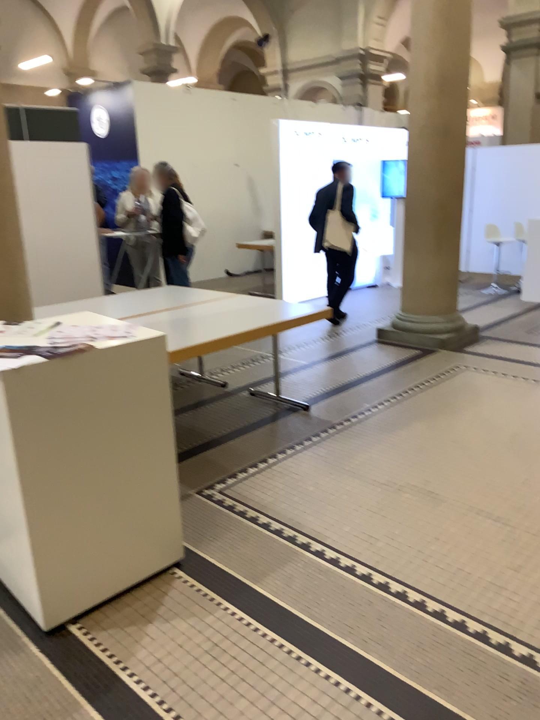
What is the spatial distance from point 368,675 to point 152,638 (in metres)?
0.75

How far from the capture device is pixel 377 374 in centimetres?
484

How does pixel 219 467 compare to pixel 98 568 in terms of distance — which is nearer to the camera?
pixel 98 568

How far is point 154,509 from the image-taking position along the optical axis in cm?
236

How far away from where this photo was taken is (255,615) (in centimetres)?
218

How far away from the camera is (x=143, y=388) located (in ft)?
7.26

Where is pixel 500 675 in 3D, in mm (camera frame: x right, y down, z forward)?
(723, 999, 1879)

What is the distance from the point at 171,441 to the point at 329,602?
855 mm

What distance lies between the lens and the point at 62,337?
2201 millimetres

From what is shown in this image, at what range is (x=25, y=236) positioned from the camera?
416cm

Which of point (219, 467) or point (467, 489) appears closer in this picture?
point (467, 489)

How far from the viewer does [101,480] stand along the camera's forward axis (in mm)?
2160

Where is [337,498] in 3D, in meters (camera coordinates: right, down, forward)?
(0.33, 0.70, 2.97)

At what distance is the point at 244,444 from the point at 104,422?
162 centimetres

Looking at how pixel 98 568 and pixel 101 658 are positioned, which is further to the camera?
pixel 98 568

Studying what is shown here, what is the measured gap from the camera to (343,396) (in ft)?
14.3

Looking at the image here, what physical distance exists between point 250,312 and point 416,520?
161 cm

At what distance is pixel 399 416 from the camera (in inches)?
157

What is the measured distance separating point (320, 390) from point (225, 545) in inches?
80.7

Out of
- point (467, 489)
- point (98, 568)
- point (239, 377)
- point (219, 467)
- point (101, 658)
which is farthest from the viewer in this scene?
point (239, 377)

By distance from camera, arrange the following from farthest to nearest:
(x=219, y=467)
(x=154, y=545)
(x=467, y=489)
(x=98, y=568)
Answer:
(x=219, y=467)
(x=467, y=489)
(x=154, y=545)
(x=98, y=568)

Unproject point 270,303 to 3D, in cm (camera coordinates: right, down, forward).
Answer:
(-1, -35, 389)

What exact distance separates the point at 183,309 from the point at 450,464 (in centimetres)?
182
